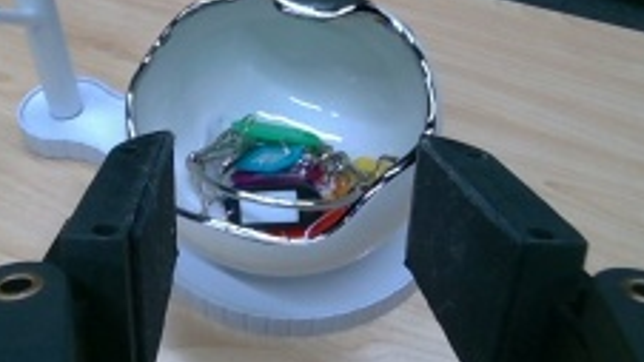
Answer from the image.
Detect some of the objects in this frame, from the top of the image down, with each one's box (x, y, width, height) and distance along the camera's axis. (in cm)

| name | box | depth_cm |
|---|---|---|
| white round stand | [17, 77, 108, 88] | 36.0 |
| white round stand | [174, 231, 242, 105] | 28.3 |

